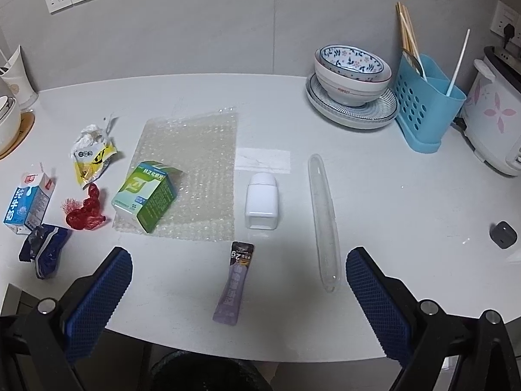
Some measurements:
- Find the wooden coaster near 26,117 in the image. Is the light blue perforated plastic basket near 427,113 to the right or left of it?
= right
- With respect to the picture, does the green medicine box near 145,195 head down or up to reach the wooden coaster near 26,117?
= up
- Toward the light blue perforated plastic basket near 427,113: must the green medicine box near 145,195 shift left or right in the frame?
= right
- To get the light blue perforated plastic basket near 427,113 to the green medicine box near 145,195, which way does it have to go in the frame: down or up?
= down
